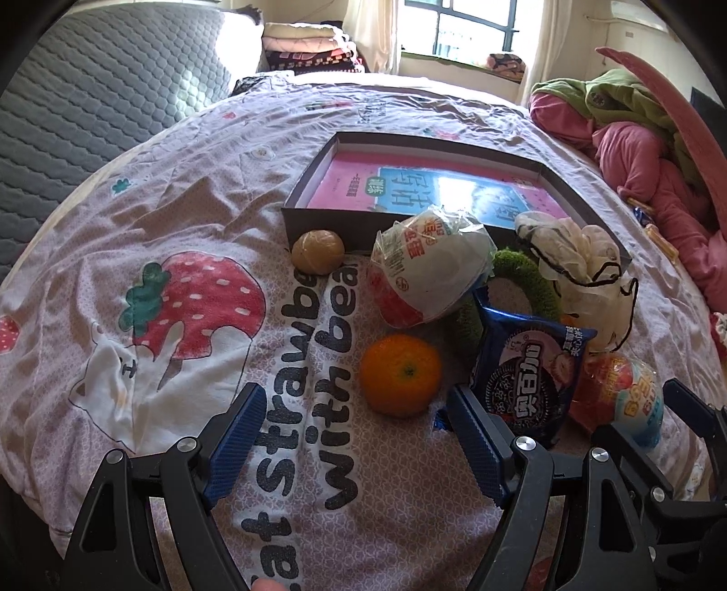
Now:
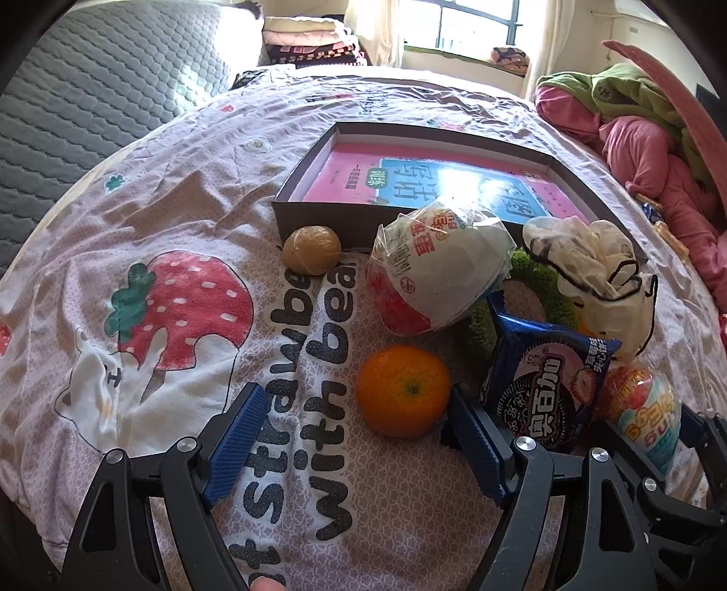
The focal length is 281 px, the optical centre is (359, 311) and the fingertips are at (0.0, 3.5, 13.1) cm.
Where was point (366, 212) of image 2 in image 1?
[366, 218]
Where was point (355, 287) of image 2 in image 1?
[357, 286]
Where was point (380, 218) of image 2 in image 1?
[378, 224]
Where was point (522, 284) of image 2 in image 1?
[509, 282]
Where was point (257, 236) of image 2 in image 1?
[266, 239]
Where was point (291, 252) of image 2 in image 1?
[299, 253]
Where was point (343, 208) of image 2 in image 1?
[345, 215]
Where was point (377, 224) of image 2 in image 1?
[376, 230]
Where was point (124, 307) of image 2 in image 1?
[139, 303]
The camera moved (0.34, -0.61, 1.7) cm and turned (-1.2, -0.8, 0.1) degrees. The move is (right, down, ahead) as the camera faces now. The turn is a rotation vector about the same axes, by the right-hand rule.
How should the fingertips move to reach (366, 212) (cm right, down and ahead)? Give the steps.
Same point in image 1: (366, 218)
Lens distortion: small
Corrected for the turn = (366, 218) rotated by (1.2, 0.8, -0.1) degrees = (370, 211)
Shift in x = 370 - 366 = 4 px, too small to triangulate
Depth ~ 15.3 cm
Right of the camera ~ 0.4 cm
Down from the camera ~ -5.7 cm
Offset = (right, down, depth) - fingertips = (0.4, -5.7, 15.3) - (0.0, 3.5, 13.1) = (0.4, -9.2, 2.2) cm
Between the fingers? no
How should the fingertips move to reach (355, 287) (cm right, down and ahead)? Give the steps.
Same point in image 1: (357, 286)
Lens distortion: small
Corrected for the turn = (357, 286) rotated by (1.2, 0.8, -0.1) degrees = (361, 280)
Shift in y = 280 - 287 = -7 px, too small to triangulate
Depth ~ 15.0 cm
Right of the camera = (x - centre x) * depth / focal length = (355 - 359) * 15.0 / 281 = -0.2 cm
Down from the camera = (y - centre y) * depth / focal length = (287 - 311) * 15.0 / 281 = -1.3 cm
Offset = (right, down, depth) - fingertips = (-0.2, -1.3, 15.0) - (0.0, 3.5, 13.1) = (-0.2, -4.8, 1.9) cm
Between the fingers? no
